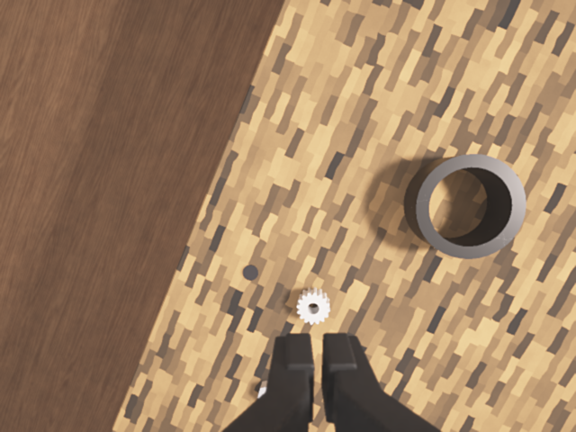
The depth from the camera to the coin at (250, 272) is 0.40 metres.
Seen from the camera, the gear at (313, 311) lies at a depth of 0.39 metres.
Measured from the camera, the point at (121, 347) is 1.39 metres away.
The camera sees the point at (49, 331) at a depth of 1.41 metres.
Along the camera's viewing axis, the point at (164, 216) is 1.32 metres out.
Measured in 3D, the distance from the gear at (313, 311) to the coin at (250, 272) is 0.08 metres.
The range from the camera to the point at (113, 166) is 1.31 metres.
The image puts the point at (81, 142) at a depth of 1.31 metres.
